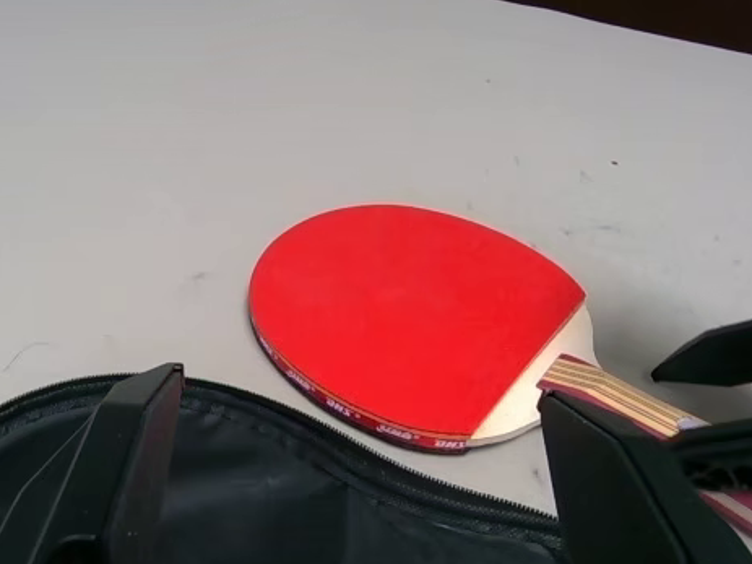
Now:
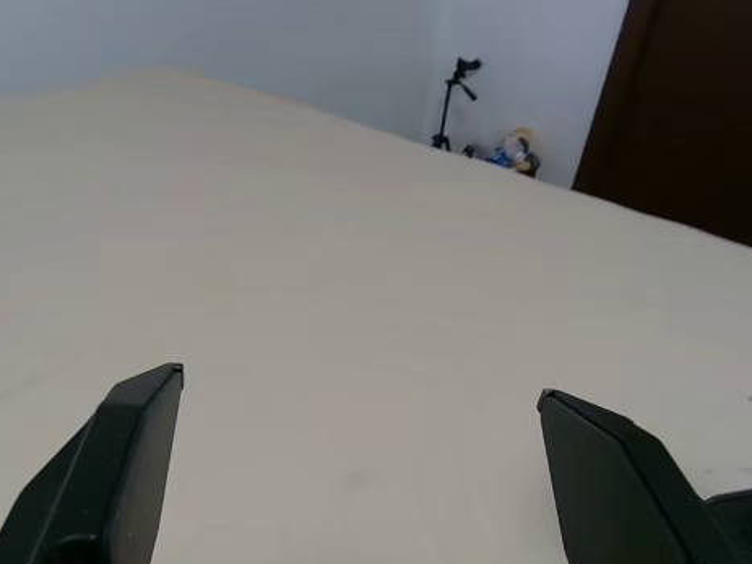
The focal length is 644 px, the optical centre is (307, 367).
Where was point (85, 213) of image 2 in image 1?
out of view
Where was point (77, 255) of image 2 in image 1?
out of view
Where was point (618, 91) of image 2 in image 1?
out of view
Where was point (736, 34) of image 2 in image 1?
out of view
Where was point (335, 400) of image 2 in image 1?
[161, 223]
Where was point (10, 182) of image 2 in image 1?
out of view
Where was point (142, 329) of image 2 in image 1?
out of view
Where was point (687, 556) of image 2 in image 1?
on the gripper
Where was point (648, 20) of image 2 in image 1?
out of view
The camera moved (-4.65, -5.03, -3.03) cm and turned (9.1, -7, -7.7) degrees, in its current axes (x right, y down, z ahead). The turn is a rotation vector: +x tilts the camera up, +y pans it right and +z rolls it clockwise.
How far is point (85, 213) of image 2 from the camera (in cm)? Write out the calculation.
Match in image 1: out of view, so can't triangulate
Depth ≈ 58.9 cm
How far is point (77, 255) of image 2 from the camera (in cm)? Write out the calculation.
Match in image 1: out of view, so can't triangulate
Depth ≈ 52.8 cm
